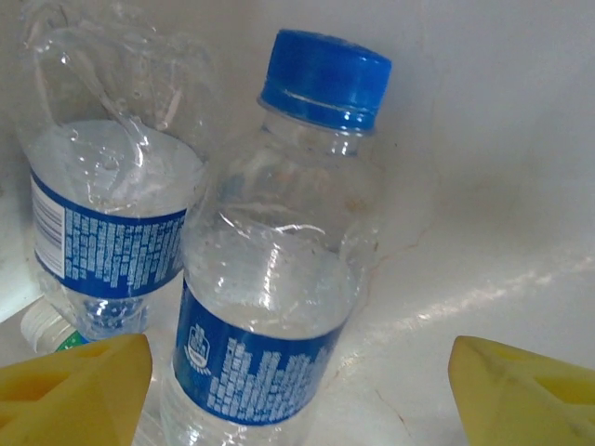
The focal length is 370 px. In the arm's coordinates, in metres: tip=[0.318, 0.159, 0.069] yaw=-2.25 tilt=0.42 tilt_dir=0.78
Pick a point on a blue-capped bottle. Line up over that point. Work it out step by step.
Blue-capped bottle: at (271, 308)
Where the gripper would land: (306, 344)
Offset right in the picture ≈ -0.008 m
Offset up in the picture ≈ 0.012 m
Picture right, in the arm's axes = (cos(yaw), sin(yaw)) = (cos(-2.25), sin(-2.25)) = (-0.628, -0.778)
Picture up, in the arm's axes = (-sin(yaw), cos(yaw)) = (0.778, -0.628)
Move = offset right × picture right + offset up × picture up = -0.008 × (-0.628, -0.778) + 0.012 × (0.778, -0.628) = (0.014, -0.001) m
Goal = tip + move = (0.318, 0.159) + (0.014, -0.001) = (0.332, 0.158) m
Distance to move = √(0.014² + (-0.001)²) = 0.014 m
Already lined up (within 0.02 m)? 0.014 < 0.02, so yes
